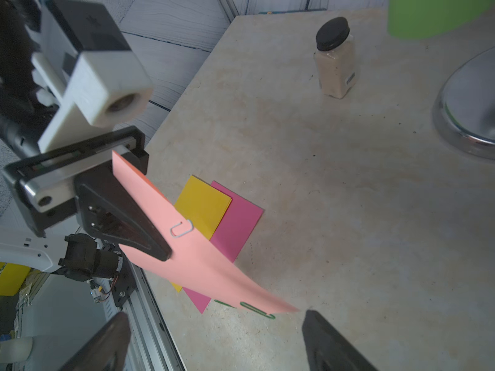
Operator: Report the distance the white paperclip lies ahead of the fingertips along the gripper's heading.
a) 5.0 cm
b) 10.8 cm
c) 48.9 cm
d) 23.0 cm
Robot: a
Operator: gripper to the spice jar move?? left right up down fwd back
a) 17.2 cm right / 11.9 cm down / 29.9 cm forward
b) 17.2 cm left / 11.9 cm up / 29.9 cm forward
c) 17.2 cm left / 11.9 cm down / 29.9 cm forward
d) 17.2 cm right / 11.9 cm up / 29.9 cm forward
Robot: d
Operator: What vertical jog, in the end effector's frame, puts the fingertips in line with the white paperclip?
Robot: 1.0 cm up
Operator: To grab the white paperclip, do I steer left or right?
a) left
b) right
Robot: a
